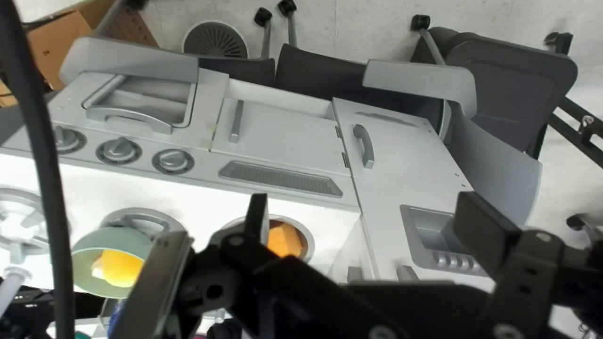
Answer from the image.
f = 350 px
Question: camera distance: the round yellow cushion at (x=121, y=269) less than the closed cabinet at (x=400, y=155)?
A) No
B) Yes
Answer: B)

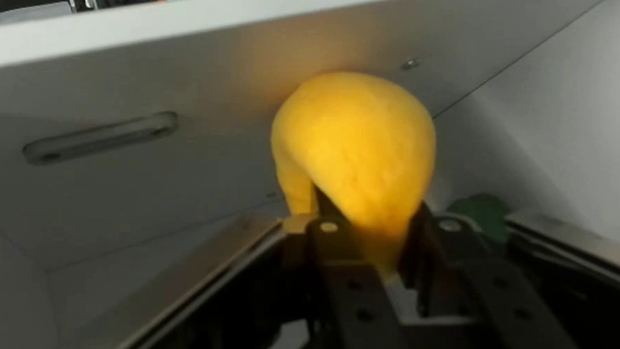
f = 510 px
Question: camera distance: the spot at pixel (x=105, y=73) less than the side wall at (x=220, y=92)?
A) No
B) Yes
Answer: B)

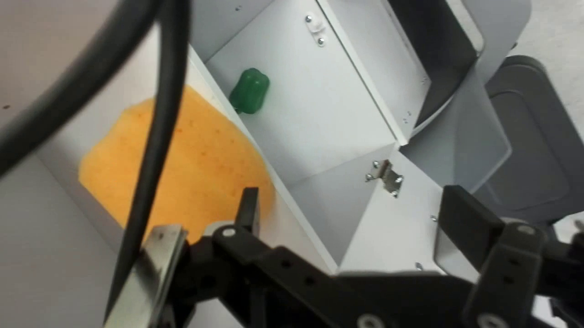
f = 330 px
Question: camera distance: the spot at pixel (x=521, y=129) less than the spot at pixel (x=190, y=306)?
A) No
B) Yes
Answer: A)

